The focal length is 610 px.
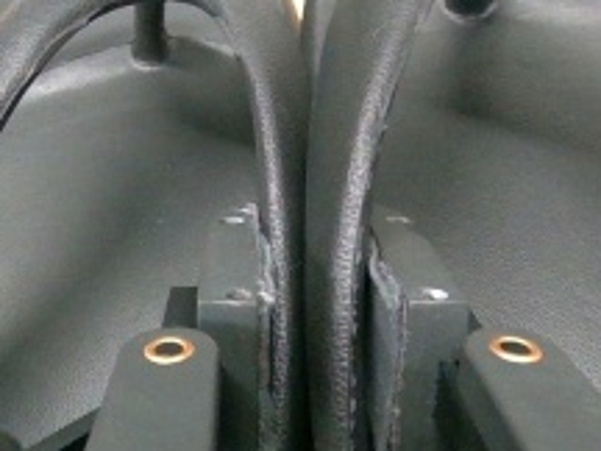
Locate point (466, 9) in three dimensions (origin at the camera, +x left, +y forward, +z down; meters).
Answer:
(-0.048, 0.181, -0.064)

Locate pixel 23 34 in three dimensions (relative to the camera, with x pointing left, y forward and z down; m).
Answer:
(0.057, 0.120, -0.039)

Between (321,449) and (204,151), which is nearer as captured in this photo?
(321,449)

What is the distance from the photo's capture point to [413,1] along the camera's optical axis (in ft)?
0.32

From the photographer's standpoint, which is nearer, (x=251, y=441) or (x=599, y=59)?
(x=251, y=441)

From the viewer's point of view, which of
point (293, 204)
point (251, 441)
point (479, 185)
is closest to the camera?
point (251, 441)

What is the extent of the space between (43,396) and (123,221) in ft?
0.18

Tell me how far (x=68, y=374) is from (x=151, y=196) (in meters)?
0.06

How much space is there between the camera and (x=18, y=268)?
18.0 centimetres

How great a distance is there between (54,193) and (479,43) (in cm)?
13.7

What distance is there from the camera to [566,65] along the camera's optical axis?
0.18 meters

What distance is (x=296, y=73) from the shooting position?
0.12 meters

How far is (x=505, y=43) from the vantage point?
18.0cm

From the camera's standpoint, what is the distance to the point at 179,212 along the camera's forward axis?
0.17 m

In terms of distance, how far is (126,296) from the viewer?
16.7 cm

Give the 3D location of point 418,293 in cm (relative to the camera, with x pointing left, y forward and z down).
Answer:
(-1.5, 7.9, 0.9)

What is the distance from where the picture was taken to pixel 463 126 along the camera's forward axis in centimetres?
17.1

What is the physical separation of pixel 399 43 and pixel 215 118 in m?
0.09

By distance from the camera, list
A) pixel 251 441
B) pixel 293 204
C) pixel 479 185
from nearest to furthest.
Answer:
1. pixel 251 441
2. pixel 293 204
3. pixel 479 185

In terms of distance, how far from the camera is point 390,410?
0.266ft

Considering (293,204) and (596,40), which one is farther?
(596,40)

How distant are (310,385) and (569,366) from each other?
35 mm

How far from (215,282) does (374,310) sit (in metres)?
0.02
